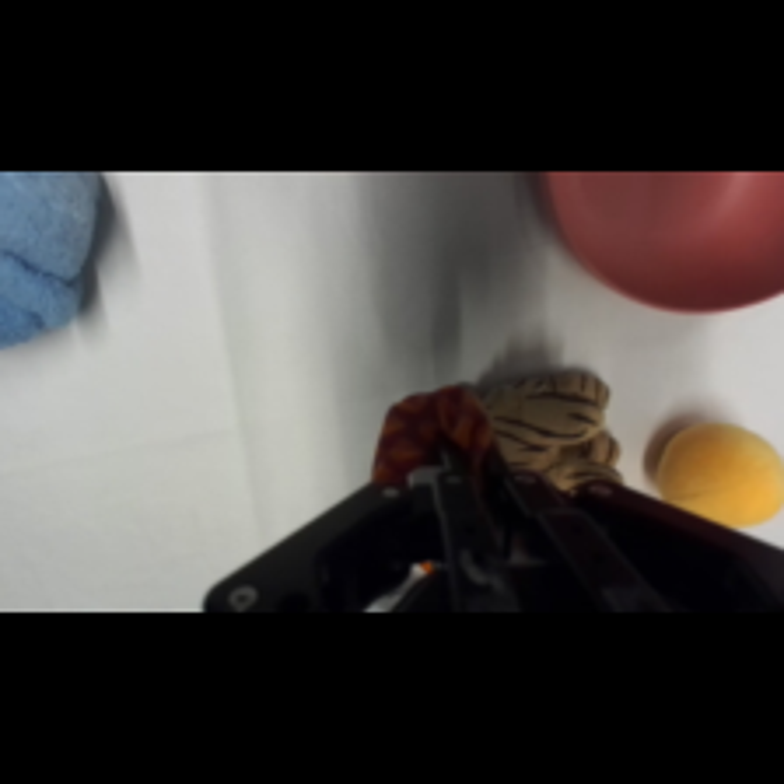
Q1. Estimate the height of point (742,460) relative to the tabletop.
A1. Approx. 0.05 m.

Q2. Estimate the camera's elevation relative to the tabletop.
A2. Approx. 0.29 m.

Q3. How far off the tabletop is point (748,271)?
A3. Approx. 0.04 m.

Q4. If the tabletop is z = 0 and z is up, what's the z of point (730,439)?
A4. Approx. 0.04 m.

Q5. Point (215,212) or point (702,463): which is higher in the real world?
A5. Point (702,463).

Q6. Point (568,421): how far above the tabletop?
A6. Approx. 0.07 m.

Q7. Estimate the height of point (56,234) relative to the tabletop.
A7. Approx. 0.05 m.

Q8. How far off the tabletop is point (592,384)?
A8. Approx. 0.02 m.

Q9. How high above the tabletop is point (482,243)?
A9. Approx. 0.00 m.

